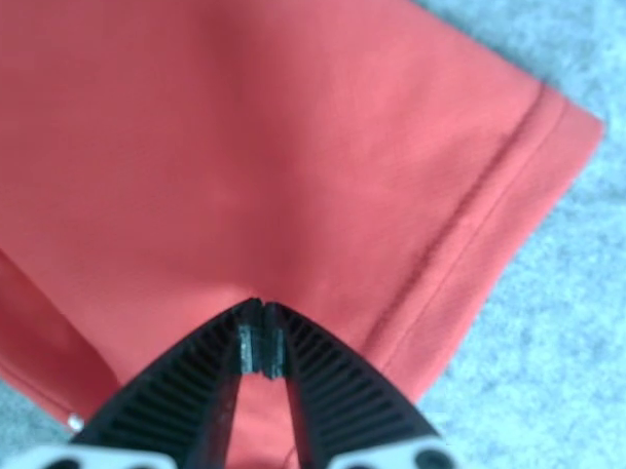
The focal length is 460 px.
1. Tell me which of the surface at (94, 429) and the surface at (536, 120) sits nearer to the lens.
The surface at (94, 429)
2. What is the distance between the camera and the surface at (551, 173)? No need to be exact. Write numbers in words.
Twelve centimetres
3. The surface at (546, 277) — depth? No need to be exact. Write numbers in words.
Fourteen centimetres
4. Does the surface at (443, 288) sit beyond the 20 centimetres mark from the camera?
No
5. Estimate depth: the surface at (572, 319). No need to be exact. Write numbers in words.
Fourteen centimetres
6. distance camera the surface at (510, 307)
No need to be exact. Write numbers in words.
Fourteen centimetres
